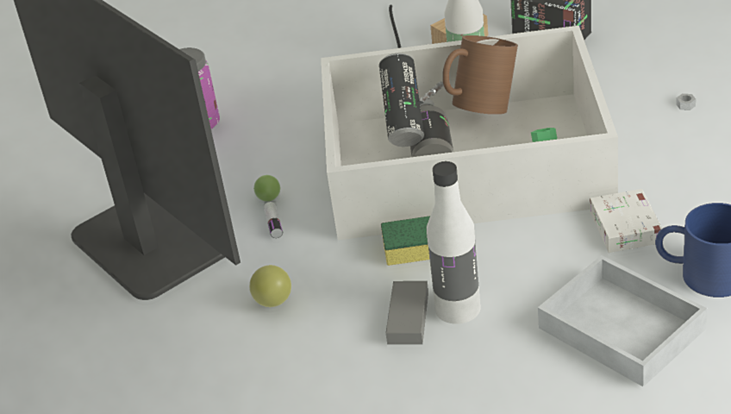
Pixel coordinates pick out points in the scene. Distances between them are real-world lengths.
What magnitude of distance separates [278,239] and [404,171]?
0.219 metres

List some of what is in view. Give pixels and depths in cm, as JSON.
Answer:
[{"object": "ball", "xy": [266, 188], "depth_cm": 198.2}, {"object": "bottle", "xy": [452, 250], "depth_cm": 168.0}]

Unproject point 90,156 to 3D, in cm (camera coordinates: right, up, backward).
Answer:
(-43.9, 8.1, -215.6)

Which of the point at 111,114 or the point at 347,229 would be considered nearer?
the point at 111,114

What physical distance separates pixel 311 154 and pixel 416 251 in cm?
31.9

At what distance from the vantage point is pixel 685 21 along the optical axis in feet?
7.451

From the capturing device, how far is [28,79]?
2365 mm

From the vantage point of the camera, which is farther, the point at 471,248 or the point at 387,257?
the point at 387,257

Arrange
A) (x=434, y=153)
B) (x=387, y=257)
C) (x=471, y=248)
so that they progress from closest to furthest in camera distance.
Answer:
(x=471, y=248) → (x=387, y=257) → (x=434, y=153)

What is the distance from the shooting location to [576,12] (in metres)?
2.201

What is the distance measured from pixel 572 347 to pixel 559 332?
0.025m

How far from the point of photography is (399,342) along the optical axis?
5.694 feet

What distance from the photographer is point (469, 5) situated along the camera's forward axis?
6.823ft

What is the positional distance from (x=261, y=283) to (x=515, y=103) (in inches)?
22.67

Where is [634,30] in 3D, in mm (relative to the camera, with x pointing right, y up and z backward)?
(453, 297, -2268)

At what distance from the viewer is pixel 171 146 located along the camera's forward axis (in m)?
1.712

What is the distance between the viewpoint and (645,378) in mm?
1627

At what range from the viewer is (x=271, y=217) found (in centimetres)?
194.8
